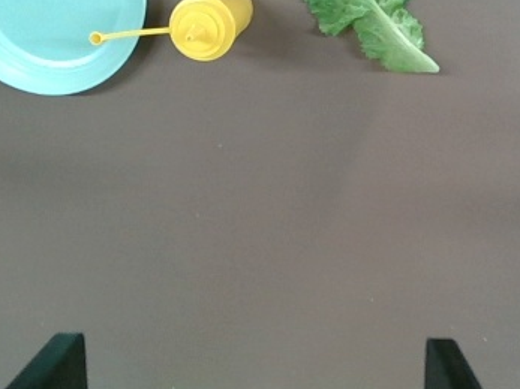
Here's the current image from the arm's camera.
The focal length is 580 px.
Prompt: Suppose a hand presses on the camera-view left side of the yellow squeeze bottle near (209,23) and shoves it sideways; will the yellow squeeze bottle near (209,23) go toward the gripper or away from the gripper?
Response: toward the gripper

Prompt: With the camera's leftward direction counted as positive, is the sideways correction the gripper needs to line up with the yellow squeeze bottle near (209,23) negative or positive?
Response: positive

